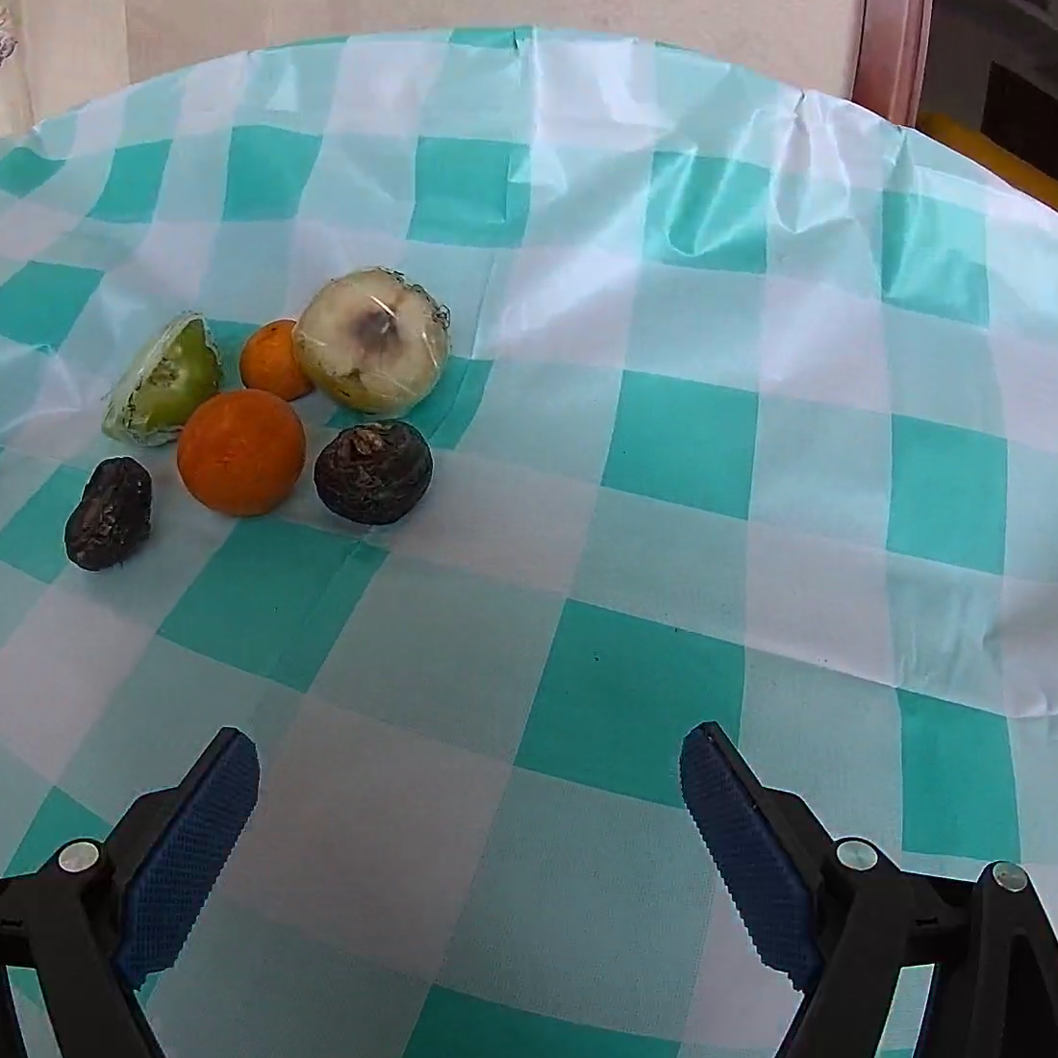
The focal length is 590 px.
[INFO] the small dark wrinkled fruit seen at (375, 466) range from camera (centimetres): 19
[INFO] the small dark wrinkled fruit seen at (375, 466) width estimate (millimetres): 39
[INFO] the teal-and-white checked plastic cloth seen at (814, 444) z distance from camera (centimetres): 20
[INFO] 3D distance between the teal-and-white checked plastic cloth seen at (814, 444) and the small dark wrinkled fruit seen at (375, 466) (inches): 6
